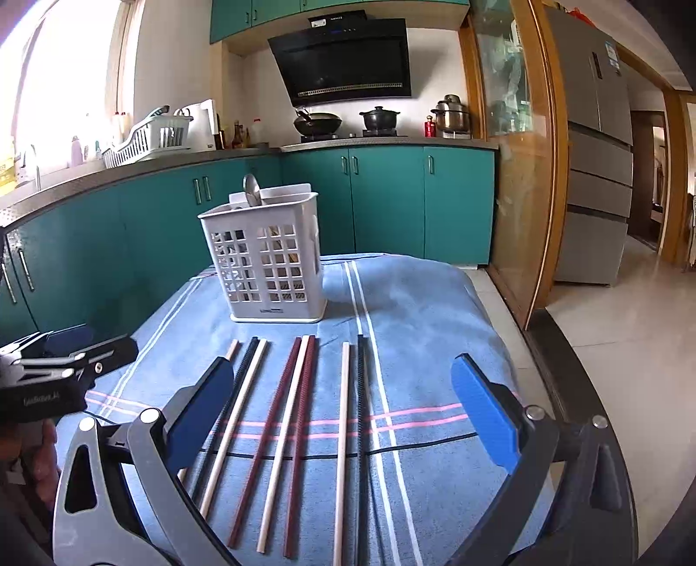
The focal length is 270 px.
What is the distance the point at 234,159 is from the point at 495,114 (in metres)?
1.483

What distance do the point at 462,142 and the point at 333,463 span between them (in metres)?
1.532

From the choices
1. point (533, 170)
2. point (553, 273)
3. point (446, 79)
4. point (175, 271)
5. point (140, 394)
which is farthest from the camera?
point (446, 79)

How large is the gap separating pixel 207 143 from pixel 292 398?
115.9 centimetres

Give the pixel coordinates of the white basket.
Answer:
(266, 270)

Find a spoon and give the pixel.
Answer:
(251, 189)

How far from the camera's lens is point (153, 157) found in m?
0.696

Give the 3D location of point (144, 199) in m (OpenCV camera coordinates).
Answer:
(-0.595, -0.248, 0.605)

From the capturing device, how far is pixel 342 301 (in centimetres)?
38.7

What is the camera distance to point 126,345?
0.126 m

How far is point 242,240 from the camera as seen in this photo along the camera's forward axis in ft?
0.988

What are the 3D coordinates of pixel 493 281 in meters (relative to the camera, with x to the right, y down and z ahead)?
(0.877, -0.010, 1.405)

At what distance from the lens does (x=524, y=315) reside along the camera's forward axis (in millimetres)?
980

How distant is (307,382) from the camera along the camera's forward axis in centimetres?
25.3

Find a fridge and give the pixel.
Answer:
(596, 152)

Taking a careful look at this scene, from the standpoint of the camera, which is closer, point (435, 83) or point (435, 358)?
point (435, 358)

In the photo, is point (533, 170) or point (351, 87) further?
point (351, 87)

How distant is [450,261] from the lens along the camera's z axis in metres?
1.563

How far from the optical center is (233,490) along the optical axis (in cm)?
14.7

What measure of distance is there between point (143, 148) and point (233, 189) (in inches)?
18.44
